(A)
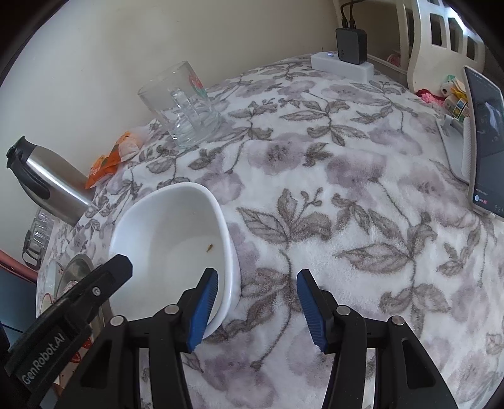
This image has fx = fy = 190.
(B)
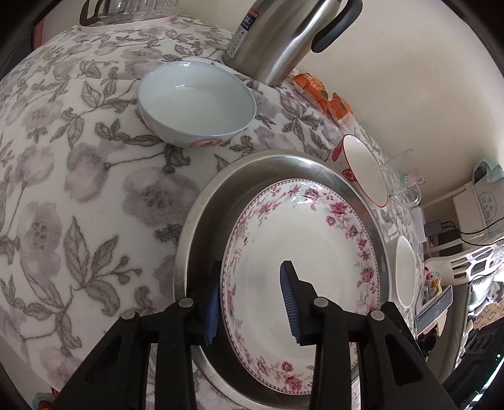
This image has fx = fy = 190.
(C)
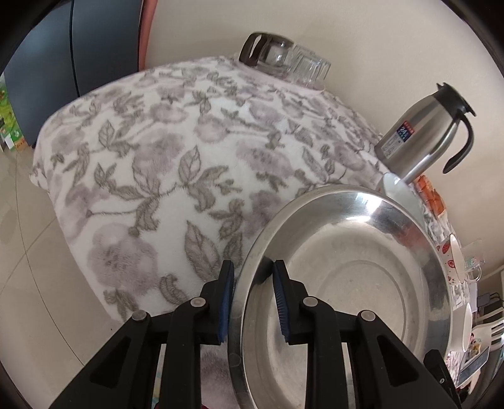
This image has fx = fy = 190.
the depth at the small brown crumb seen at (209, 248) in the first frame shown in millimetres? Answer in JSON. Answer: {"value_mm": 173}
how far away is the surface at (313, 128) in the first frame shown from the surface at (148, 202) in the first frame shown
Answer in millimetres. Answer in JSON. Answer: {"value_mm": 190}
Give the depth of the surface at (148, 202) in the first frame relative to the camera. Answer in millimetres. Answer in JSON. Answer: {"value_mm": 140}
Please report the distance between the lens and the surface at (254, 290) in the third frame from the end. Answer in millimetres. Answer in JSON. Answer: {"value_mm": 146}
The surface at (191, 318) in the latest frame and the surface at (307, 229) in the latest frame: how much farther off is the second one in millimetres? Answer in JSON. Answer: {"value_mm": 81}
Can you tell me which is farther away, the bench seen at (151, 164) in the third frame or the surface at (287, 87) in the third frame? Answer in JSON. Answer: {"value": "surface at (287, 87) in the third frame"}
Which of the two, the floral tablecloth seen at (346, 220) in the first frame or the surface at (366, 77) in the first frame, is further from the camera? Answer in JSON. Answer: {"value": "surface at (366, 77) in the first frame"}
